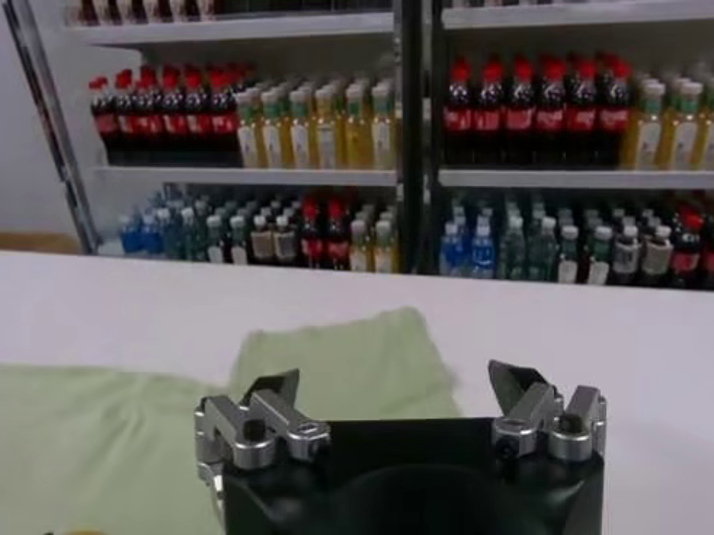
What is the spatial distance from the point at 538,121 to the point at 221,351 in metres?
0.952

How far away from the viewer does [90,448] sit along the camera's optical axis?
0.351 metres

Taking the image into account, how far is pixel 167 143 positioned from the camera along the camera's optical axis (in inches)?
53.41

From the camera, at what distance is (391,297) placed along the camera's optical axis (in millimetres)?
510

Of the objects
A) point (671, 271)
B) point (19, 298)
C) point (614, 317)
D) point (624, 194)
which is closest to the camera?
point (614, 317)

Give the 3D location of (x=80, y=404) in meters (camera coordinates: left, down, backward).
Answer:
(0.220, 0.110, -0.394)

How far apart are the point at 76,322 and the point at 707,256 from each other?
1.279 m

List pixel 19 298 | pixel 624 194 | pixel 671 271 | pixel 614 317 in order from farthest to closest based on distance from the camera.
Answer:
1. pixel 624 194
2. pixel 671 271
3. pixel 19 298
4. pixel 614 317

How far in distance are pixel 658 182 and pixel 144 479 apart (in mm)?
1154

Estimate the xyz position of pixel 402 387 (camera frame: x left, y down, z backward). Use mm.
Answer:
(-36, 96, -384)

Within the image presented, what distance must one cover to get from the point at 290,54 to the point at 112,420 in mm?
1317

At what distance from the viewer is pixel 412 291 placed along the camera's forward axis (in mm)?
519

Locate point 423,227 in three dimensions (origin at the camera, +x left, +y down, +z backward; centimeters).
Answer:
(-16.7, -9.9, -119.2)

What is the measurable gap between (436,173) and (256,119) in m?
0.499

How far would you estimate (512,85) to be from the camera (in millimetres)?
1117

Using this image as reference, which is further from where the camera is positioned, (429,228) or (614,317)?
(429,228)

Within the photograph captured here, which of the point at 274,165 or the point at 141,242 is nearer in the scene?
the point at 274,165

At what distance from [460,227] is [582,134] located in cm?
36.6

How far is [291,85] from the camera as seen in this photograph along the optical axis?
134.7 centimetres

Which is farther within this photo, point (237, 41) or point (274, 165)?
point (237, 41)

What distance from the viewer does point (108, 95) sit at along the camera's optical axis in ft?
4.429

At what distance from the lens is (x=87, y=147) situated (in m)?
2.098

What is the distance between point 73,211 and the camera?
4.615 ft
